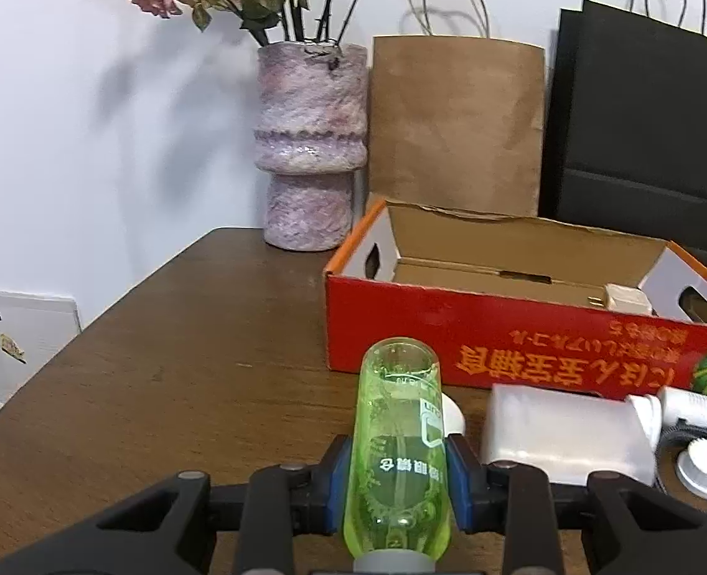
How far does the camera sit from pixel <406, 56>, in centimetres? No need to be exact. Somewhere near 50cm.
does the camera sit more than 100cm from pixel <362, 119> no
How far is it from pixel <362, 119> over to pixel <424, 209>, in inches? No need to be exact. roughly 5in
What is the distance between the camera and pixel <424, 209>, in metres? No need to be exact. Close to 0.49m.
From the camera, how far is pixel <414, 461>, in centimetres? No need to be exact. Estimated at 12cm.
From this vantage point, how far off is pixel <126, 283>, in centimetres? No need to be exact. It's about 75cm away.
